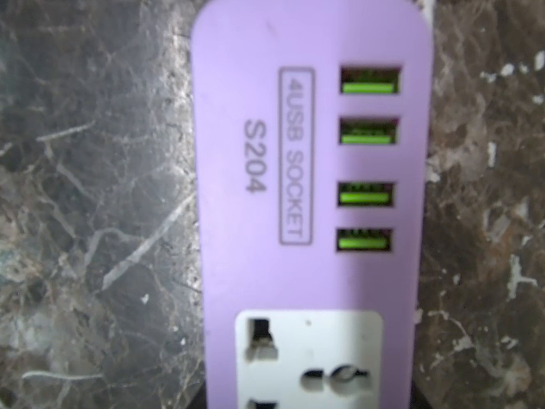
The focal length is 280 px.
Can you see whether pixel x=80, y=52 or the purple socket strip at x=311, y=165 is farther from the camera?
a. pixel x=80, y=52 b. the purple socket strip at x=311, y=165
a

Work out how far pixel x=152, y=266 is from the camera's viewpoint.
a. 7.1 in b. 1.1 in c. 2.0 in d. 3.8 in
d

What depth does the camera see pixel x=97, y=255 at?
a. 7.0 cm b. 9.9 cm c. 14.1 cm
b

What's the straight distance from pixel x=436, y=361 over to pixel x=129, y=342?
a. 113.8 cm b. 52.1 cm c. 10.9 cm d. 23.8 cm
c

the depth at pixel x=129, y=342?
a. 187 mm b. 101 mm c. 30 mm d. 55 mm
b

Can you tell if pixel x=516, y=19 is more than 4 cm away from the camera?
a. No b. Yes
b

